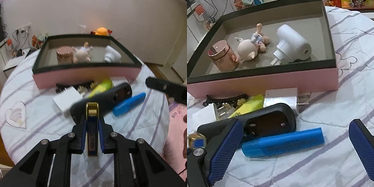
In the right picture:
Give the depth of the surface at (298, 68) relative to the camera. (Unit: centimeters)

18.7

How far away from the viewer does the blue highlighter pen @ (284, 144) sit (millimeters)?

169

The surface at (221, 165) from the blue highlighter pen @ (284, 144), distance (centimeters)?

10.0

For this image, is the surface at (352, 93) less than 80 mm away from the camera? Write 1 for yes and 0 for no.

0

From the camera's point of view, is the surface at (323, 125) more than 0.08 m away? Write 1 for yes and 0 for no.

1

